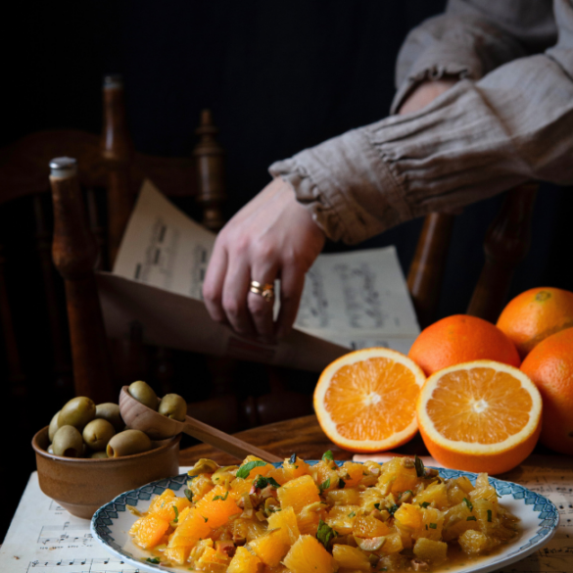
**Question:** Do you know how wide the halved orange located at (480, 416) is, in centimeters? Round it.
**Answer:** About 8 cm.

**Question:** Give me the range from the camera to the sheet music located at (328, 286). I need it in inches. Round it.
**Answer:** Somewhere near 43 in.

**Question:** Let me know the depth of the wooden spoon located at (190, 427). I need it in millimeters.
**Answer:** Estimated at 619 mm.

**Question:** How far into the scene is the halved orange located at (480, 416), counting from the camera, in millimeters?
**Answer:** 658 mm or so.

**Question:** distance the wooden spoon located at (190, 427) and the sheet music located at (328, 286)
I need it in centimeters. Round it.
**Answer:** Just about 50 cm.

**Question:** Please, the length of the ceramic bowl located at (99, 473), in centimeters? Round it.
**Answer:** Maybe 9 cm.

